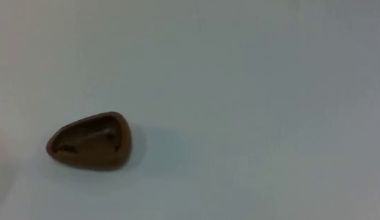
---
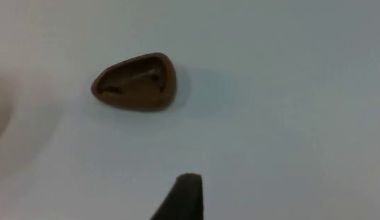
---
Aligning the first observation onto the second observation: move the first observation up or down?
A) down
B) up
B) up

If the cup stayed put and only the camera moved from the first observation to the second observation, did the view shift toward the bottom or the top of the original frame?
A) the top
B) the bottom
B) the bottom

